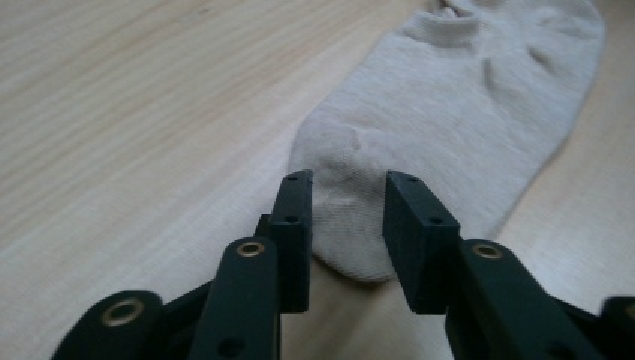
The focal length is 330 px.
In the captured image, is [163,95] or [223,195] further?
[163,95]

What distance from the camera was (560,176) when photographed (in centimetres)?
12.4

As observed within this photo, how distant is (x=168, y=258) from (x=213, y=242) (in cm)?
1.6

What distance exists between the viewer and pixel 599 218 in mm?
117

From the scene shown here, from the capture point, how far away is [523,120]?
0.440 feet

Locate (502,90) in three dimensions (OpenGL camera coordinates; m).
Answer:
(0.080, 0.038, -0.138)

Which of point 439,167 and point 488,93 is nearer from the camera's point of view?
point 439,167

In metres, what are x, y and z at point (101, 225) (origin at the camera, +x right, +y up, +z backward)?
(-0.076, -0.016, -0.114)

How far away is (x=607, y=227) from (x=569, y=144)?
35 millimetres

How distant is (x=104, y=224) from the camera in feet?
0.375

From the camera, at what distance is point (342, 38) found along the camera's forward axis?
157 millimetres

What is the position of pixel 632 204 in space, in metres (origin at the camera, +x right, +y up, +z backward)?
(0.117, -0.009, -0.119)

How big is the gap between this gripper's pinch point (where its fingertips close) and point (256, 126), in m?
0.050

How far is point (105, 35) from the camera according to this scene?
157 millimetres

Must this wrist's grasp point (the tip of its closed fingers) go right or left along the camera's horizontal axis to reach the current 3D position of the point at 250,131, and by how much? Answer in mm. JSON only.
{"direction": "left", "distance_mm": 37}

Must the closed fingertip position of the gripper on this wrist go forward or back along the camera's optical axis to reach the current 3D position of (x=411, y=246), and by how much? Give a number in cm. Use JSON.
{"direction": "back", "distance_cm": 3.6}

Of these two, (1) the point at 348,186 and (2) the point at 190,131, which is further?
(2) the point at 190,131

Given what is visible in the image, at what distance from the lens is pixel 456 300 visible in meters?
0.069

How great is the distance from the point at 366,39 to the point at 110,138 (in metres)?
0.122

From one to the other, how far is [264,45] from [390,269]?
0.386ft

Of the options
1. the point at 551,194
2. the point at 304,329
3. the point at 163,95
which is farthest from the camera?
the point at 163,95

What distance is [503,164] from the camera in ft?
0.412

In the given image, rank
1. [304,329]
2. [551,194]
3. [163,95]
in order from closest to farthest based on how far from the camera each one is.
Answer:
[304,329]
[551,194]
[163,95]

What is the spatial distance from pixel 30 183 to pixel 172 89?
0.211 feet

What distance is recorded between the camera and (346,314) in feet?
0.334

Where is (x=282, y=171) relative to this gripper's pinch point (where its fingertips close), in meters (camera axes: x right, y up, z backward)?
(-0.023, 0.010, -0.009)
